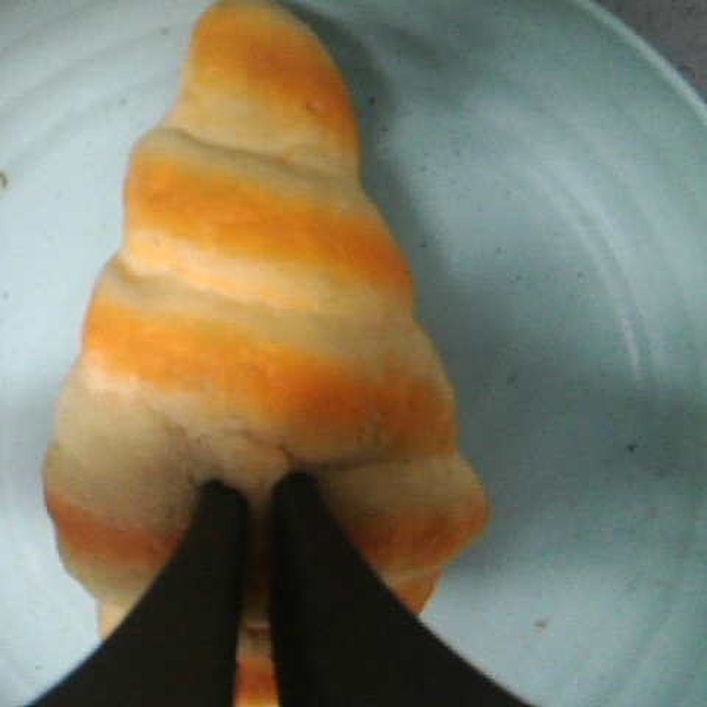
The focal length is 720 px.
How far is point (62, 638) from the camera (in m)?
0.16
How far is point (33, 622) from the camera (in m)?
0.16
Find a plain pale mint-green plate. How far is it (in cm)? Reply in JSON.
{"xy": [548, 173], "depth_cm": 14.9}
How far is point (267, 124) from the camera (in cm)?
12.5
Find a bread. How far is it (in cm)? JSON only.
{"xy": [257, 349], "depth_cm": 11.2}
